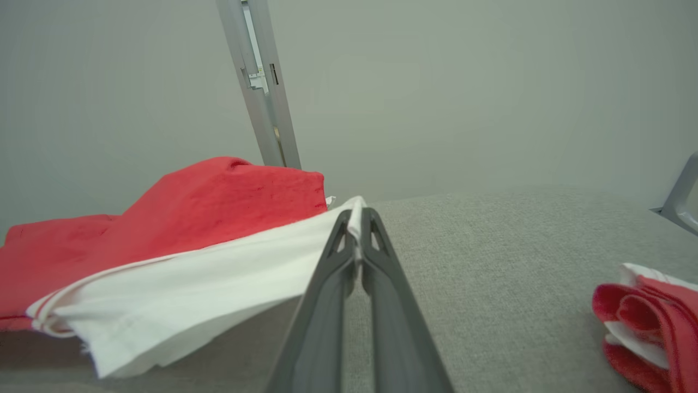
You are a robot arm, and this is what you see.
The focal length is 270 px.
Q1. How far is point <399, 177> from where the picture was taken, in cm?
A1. 60.6 centimetres

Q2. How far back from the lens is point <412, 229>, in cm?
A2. 26.6 centimetres

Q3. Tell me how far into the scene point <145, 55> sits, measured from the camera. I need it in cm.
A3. 46.1 centimetres

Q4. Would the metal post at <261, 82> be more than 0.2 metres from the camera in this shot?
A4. yes

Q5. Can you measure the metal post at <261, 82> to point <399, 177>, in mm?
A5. 341 millimetres

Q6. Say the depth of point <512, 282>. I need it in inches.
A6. 7.7 inches

